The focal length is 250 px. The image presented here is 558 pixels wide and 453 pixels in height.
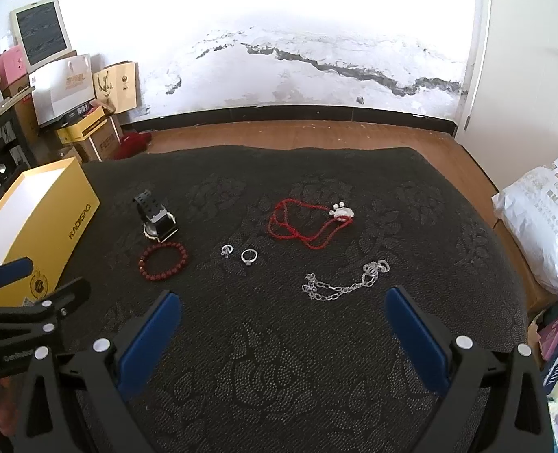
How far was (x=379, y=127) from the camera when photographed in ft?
4.789

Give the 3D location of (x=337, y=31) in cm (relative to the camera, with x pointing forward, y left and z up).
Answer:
(108.5, -33.1, 112.6)

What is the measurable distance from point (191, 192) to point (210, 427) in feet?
1.085

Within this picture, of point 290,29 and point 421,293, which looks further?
point 290,29

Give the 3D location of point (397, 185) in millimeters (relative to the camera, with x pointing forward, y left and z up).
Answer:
(375, -196, 67)

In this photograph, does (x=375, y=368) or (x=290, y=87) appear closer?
(x=375, y=368)

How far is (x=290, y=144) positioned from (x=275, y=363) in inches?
49.94

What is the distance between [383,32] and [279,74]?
71.1 centimetres

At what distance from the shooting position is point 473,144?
3.970ft

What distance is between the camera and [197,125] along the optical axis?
1.572 meters

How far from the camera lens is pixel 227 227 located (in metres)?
0.330

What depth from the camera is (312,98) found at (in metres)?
1.421

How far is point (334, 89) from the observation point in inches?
53.58

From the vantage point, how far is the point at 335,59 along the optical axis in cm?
121.8

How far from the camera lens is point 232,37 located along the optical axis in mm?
1134

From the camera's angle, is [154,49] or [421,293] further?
[154,49]

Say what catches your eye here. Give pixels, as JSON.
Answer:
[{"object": "white bag", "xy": [546, 215]}, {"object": "silver chain bracelet", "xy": [347, 289]}]

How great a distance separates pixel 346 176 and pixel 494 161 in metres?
1.368
